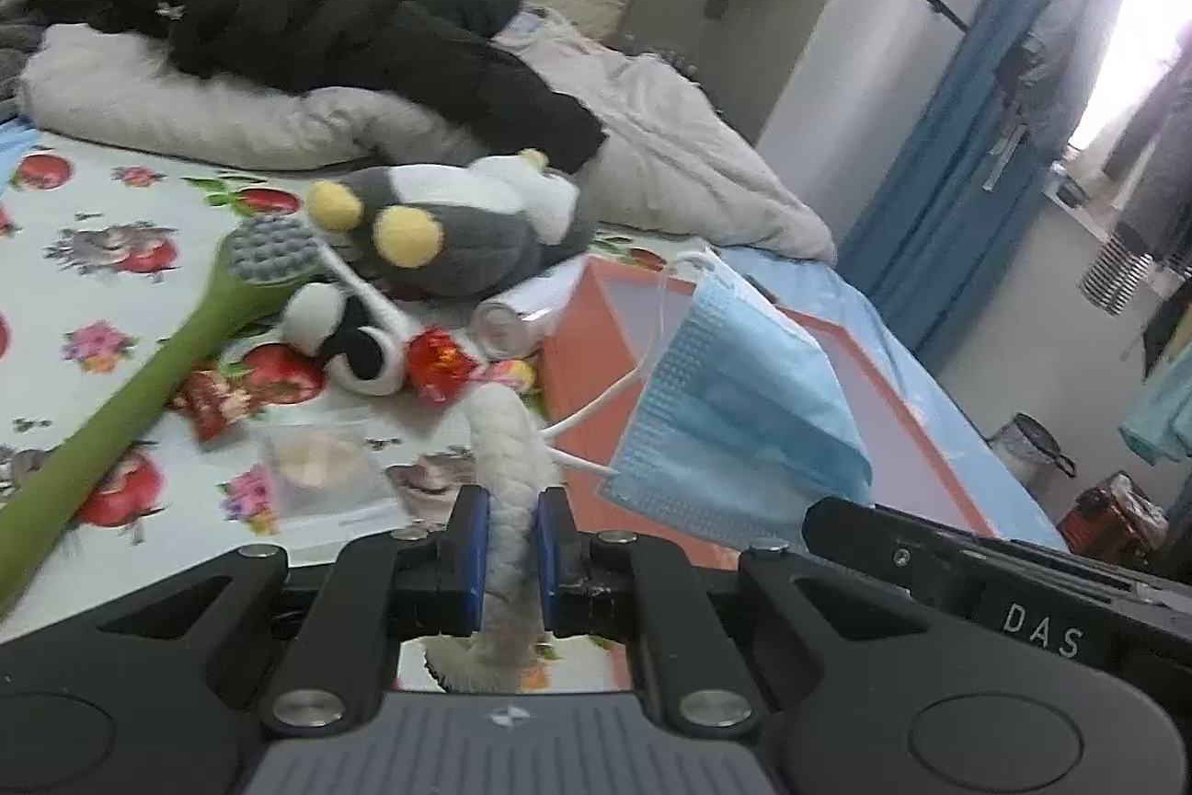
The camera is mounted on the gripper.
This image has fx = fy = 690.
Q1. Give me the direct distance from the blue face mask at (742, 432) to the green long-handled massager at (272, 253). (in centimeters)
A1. Around 44.7cm.

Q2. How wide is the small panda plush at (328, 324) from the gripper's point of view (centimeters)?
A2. Around 5.5cm.

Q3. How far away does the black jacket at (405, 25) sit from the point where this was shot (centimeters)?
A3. Around 76.6cm.

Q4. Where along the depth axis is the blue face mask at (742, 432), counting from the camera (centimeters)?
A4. Around 20.2cm.

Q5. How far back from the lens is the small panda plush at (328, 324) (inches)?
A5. Around 19.8in.

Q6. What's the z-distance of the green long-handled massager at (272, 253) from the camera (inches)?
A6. Around 21.4in.

